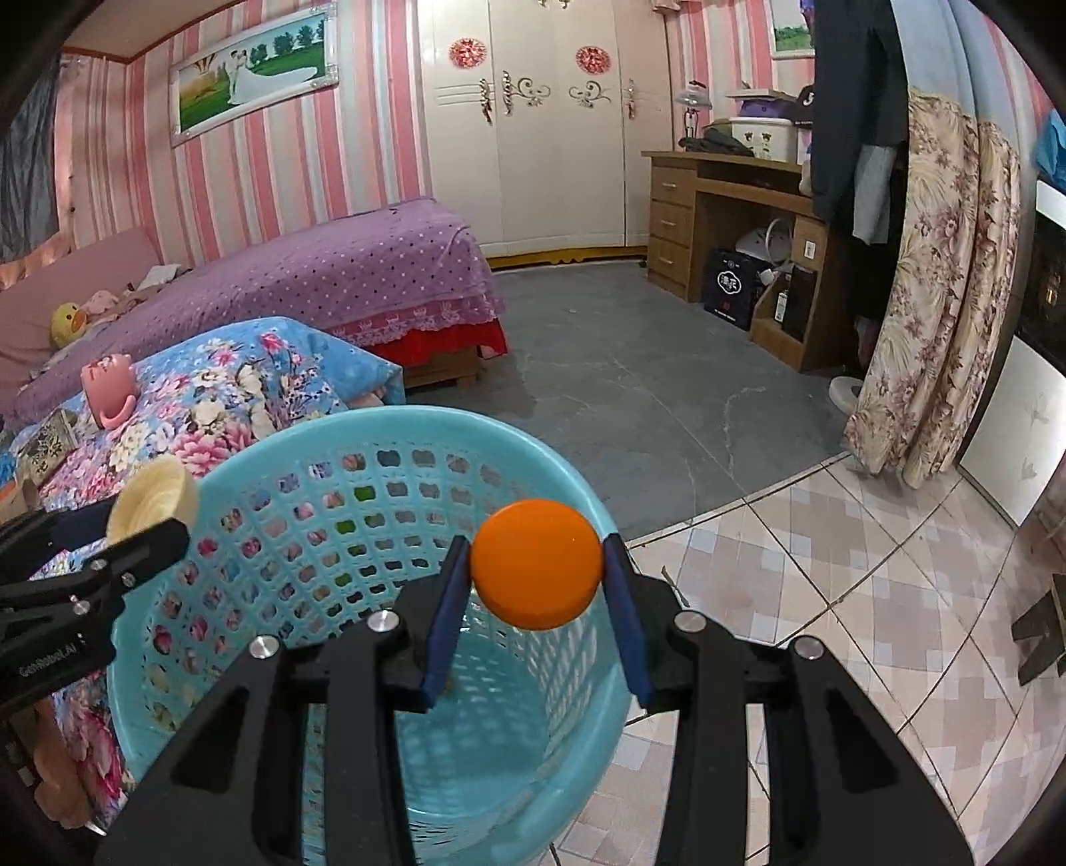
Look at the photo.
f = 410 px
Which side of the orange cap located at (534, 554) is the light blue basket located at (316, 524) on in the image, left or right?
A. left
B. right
A. left
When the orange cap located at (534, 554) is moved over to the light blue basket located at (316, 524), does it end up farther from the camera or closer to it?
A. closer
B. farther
B. farther
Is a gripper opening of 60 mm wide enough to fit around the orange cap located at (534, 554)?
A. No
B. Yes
B. Yes
